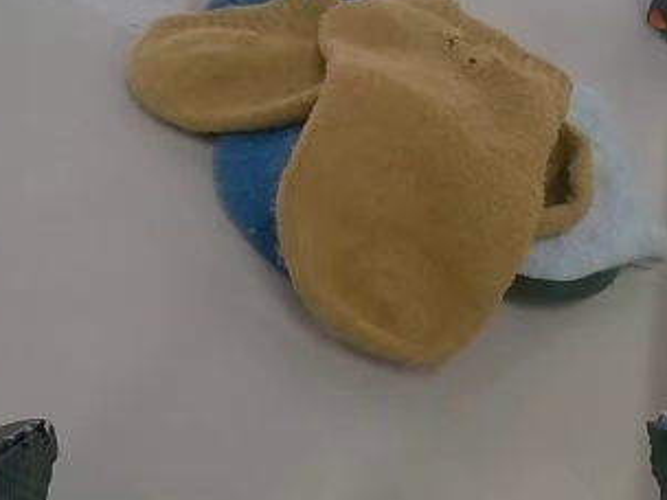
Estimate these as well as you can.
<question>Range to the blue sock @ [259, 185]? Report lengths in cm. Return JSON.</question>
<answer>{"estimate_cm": 26.7}</answer>
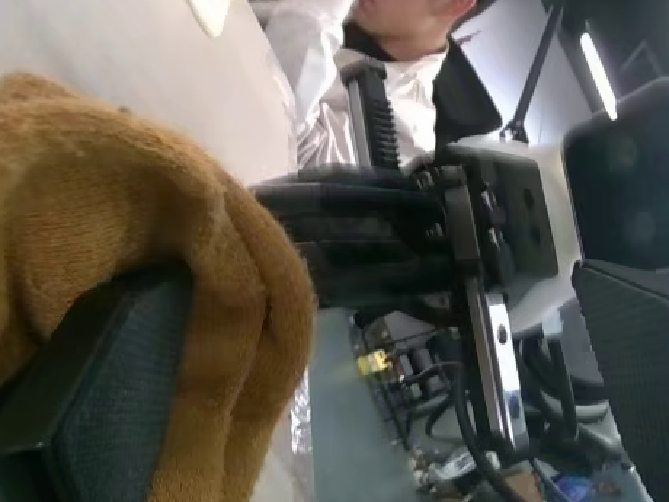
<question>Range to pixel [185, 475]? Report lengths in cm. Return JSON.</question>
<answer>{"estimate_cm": 9.4}</answer>
